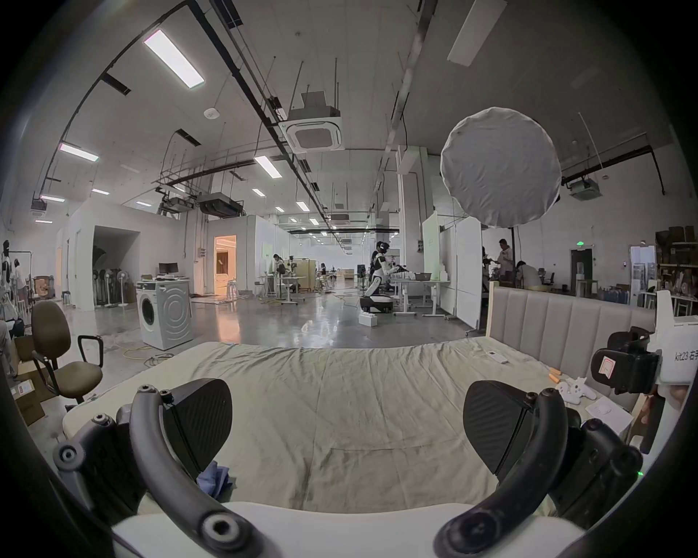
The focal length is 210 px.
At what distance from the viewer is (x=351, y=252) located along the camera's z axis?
24.475 ft

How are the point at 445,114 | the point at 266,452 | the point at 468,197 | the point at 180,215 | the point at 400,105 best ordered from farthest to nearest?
the point at 180,215 > the point at 445,114 > the point at 400,105 > the point at 468,197 > the point at 266,452

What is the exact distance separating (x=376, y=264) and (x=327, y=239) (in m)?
3.635

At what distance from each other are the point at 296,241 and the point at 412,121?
562.0 cm

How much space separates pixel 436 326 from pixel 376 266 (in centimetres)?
181.0

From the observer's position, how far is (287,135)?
2.839 meters

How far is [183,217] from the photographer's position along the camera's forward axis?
590.6 centimetres

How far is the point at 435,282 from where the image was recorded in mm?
3799

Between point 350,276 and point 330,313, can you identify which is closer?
point 330,313

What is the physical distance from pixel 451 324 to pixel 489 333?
2.178m

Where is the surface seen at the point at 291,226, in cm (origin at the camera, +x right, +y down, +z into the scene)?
(-224.9, -207.5, 767.3)

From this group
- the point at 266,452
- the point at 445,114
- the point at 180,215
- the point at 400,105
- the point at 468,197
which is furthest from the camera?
the point at 180,215

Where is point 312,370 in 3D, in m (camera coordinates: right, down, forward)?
(-0.172, 0.424, 0.897)

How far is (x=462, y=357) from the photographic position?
0.944 metres

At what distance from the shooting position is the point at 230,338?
261.8 cm

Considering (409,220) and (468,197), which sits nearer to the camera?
(468,197)

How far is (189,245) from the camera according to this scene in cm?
592.8

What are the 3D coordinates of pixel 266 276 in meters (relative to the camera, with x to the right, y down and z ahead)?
(-2.746, -0.121, 6.538)

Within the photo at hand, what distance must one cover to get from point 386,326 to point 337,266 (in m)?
4.374

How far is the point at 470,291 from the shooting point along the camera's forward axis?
113.34 inches

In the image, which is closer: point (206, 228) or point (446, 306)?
point (446, 306)

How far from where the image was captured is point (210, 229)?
260.85 inches

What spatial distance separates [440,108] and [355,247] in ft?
17.435
